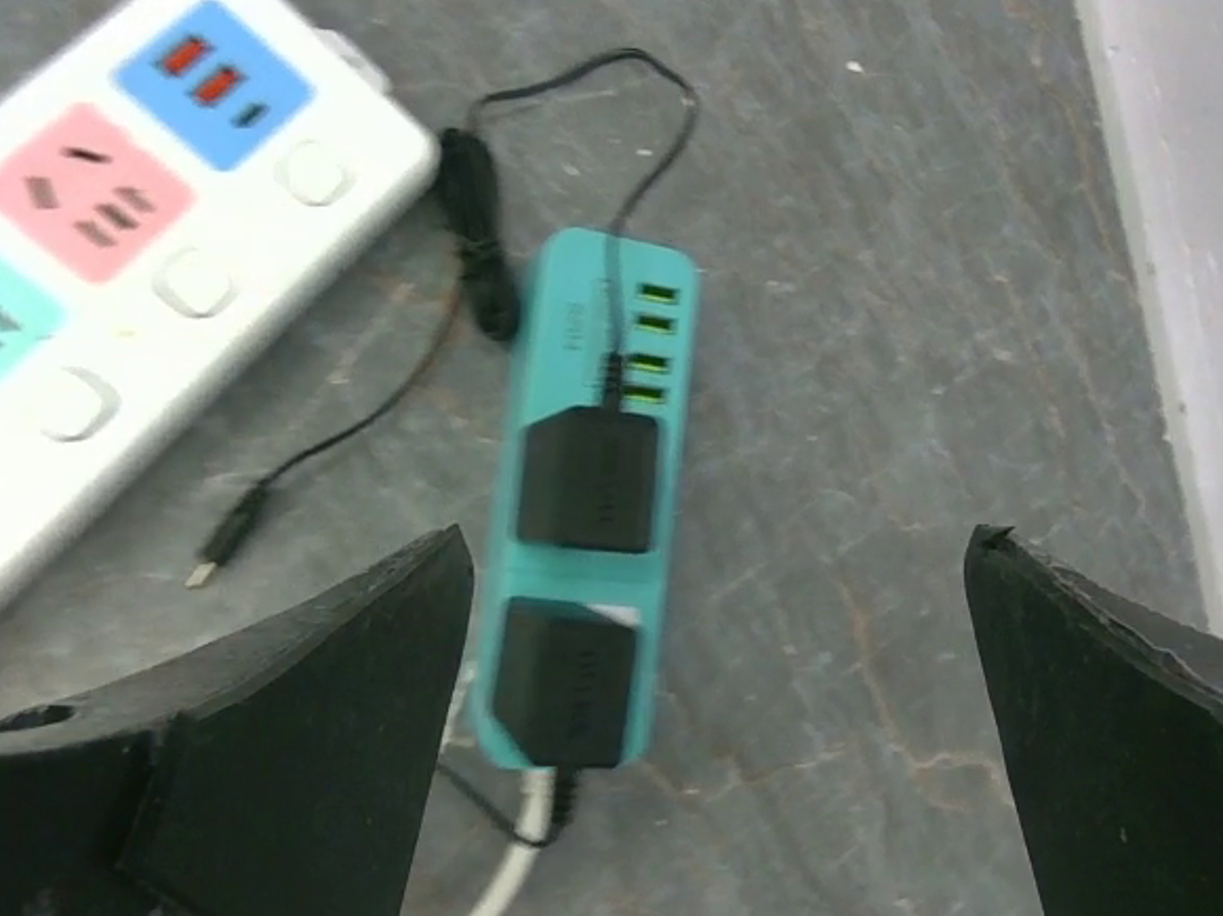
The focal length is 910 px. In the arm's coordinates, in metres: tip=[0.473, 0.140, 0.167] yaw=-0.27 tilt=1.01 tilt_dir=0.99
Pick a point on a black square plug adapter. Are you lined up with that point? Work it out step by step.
Black square plug adapter: at (584, 481)
Going straight down, the gripper lands at: (582, 529)
Offset right in the image ≈ 0.000 m
Offset up in the image ≈ 0.011 m
Image right, in the arm's axes = (cos(yaw), sin(yaw)) = (cos(-0.27), sin(-0.27)) = (0.964, -0.267)
Image up, in the arm's axes = (-sin(yaw), cos(yaw)) = (0.267, 0.964)
Move = offset right × image right + offset up × image up = 0.000 × (0.964, -0.267) + 0.011 × (0.267, 0.964) = (0.003, 0.011) m
New position = tip + move = (0.473, 0.140) + (0.003, 0.011) = (0.476, 0.151) m
Distance to move = √(0.003² + 0.011²) = 0.011 m
Lined up (within 0.02 m)? 0.011 < 0.02, so yes
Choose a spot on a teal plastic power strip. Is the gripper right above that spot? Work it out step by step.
Teal plastic power strip: at (565, 295)
Going straight down, the gripper lands at: (582, 529)
Offset right in the image ≈ 0.009 m
Offset up in the image ≈ 0.066 m
Image right, in the arm's axes = (cos(yaw), sin(yaw)) = (cos(-0.27), sin(-0.27)) = (0.964, -0.267)
Image up, in the arm's axes = (-sin(yaw), cos(yaw)) = (0.267, 0.964)
Move = offset right × image right + offset up × image up = 0.009 × (0.964, -0.267) + 0.066 × (0.267, 0.964) = (0.026, 0.061) m
New position = tip + move = (0.473, 0.140) + (0.026, 0.061) = (0.499, 0.201) m
Distance to move = √(0.026² + 0.061²) = 0.066 m
Lined up (within 0.02 m)? 0.066 ≥ 0.02, so no
